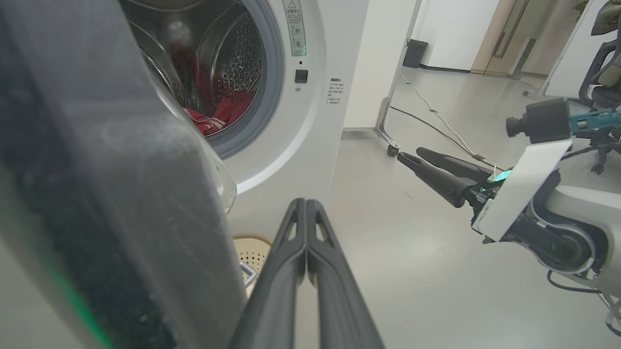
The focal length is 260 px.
What distance is the spot at (260, 137) from the camera at, in millimeters? Leave out the unit.
Answer:
479
Find the real distance, not the image one, between the spot at (260, 137) and the spot at (441, 107). Give it in millimeters. Leave out the unit.
Answer:
1942
Tell me the distance from the camera to the spot at (398, 336). Give it in millimeters. Leave out the unit.
Answer:
553
Seen from the camera, which is farther off, the spot at (441, 107) or the spot at (529, 172)?
Answer:
spot at (441, 107)
